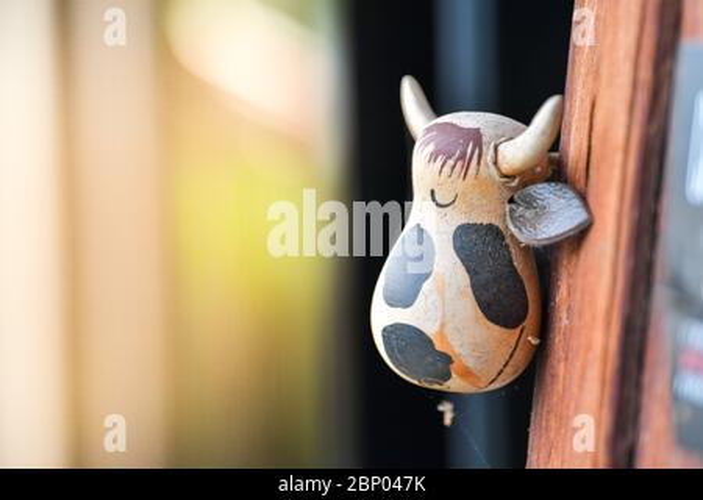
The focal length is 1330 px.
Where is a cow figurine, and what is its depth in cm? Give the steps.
Location: (472, 246)
Edge pixels: (444, 389), (497, 117)
Apparent size = sqrt((497 - 444)^2 + (389 - 117)^2) = 277 px
Physical size: about 8.0 cm
Distance from the camera = focal length * physical size / apparent size = 1330 * 8.0 / 277 = 38.4 cm
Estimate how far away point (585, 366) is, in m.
0.354
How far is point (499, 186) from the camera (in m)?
0.385
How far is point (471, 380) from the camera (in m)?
0.386
